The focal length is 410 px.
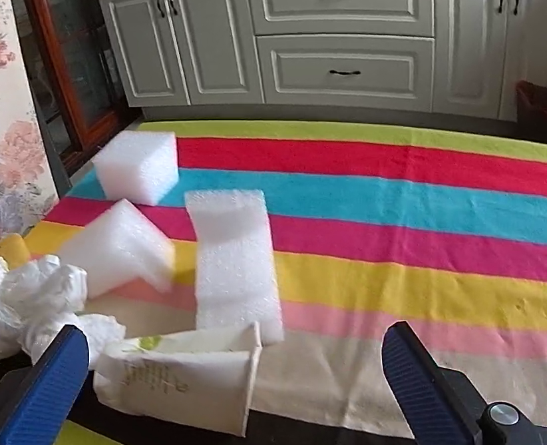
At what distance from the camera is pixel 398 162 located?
0.394 m

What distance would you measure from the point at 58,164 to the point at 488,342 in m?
0.797

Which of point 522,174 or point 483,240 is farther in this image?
point 522,174

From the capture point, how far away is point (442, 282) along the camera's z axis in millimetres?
271

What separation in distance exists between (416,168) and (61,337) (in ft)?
1.172

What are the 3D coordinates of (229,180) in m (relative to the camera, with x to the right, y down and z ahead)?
(-0.043, -0.041, 0.401)

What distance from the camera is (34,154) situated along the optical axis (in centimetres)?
65.7

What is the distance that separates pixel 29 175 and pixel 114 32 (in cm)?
141.8

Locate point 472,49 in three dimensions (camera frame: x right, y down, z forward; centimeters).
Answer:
(78.4, -66.1, 136.1)

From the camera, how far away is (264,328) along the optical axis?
0.792ft

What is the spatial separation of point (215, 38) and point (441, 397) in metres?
1.813

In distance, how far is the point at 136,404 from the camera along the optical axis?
19.9 cm

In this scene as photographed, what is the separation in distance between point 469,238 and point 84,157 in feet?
6.473

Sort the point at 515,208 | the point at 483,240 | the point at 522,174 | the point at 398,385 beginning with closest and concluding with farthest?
the point at 398,385
the point at 483,240
the point at 515,208
the point at 522,174

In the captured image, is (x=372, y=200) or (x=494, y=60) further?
(x=494, y=60)

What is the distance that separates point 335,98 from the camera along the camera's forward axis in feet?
5.536

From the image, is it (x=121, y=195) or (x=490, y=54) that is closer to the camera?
(x=121, y=195)

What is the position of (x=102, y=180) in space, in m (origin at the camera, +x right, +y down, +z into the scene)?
(-0.170, -0.042, 0.385)

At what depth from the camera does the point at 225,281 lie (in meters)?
0.256

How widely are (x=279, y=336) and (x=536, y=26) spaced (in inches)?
63.65

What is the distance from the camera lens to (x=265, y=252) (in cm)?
26.8

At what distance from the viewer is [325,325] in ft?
0.845

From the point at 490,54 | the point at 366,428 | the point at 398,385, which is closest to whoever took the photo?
the point at 398,385
